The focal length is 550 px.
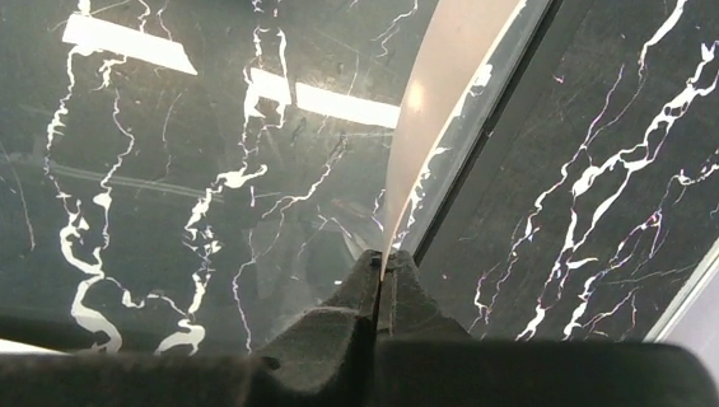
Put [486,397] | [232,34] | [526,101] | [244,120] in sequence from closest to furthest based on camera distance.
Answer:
[486,397] < [232,34] < [244,120] < [526,101]

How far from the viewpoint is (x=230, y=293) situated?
0.972 feet

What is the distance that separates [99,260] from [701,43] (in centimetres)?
32.6

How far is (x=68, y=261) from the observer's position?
265mm

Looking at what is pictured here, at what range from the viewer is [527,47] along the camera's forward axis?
25.8cm

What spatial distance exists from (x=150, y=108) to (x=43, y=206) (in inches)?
2.54

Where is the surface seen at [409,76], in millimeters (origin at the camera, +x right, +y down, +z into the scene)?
(23, -58, 253)

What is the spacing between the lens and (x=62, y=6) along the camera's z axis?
20.9cm

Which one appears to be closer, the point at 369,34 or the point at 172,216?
the point at 369,34

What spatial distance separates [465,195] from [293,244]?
0.308ft

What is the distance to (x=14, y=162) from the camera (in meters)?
0.236

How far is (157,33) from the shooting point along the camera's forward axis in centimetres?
22.1

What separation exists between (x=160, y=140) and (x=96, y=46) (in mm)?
45

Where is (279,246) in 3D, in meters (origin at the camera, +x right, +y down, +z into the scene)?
(-0.040, 0.022, 0.288)

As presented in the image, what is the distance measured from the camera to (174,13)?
0.218m

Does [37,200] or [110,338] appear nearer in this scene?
[37,200]

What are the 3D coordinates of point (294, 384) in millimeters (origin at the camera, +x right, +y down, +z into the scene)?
(-5, 14, 42)

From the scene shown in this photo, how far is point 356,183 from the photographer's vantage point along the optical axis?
0.278 metres

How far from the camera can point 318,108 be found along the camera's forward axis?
253 mm

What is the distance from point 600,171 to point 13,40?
28.8 cm

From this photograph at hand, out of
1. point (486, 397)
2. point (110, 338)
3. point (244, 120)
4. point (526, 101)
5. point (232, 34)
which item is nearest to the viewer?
point (486, 397)

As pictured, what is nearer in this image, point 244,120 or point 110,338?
point 244,120
